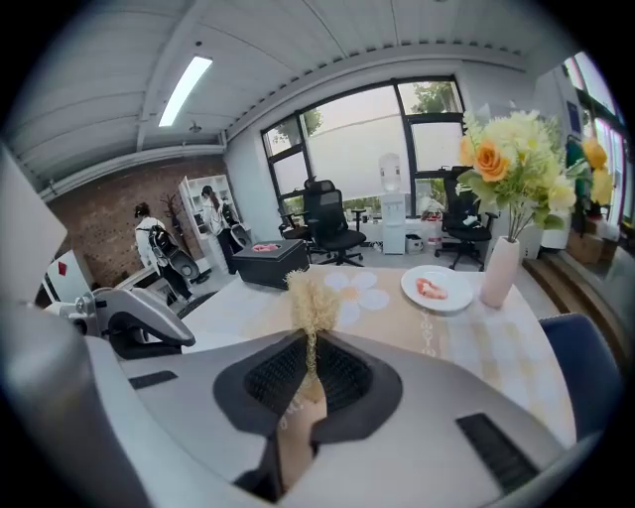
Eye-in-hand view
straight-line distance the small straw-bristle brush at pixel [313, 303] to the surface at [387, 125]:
2.7 m
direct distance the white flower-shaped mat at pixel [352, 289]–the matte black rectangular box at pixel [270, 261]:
0.2 m
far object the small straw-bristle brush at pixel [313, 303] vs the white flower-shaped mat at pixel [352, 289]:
the white flower-shaped mat
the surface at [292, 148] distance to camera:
2.5 m
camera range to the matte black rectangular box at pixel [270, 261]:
0.4 m
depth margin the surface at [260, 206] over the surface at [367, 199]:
0.8 m
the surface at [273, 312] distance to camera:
0.3 m
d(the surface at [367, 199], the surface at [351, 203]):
0.3 m
